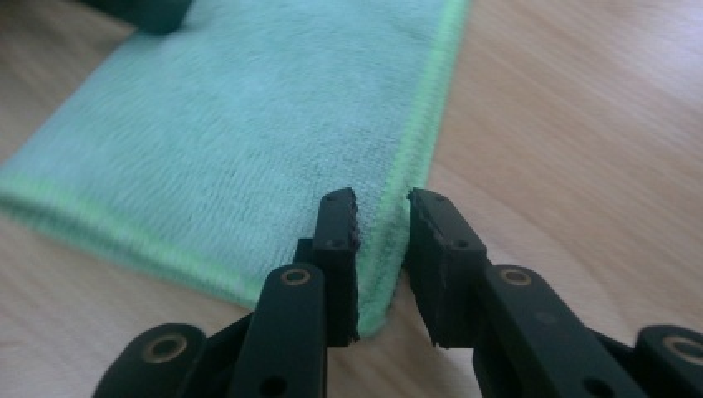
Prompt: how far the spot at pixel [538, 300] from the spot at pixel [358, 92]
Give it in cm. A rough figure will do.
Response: 9 cm

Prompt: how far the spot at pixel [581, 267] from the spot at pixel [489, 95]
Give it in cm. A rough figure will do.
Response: 7 cm

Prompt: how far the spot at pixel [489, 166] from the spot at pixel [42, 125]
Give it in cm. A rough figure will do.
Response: 16 cm

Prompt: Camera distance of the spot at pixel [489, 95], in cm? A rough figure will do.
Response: 13 cm

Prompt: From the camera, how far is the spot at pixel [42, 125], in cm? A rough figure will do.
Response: 12 cm

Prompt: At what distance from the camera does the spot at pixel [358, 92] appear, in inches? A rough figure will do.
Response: 5 in

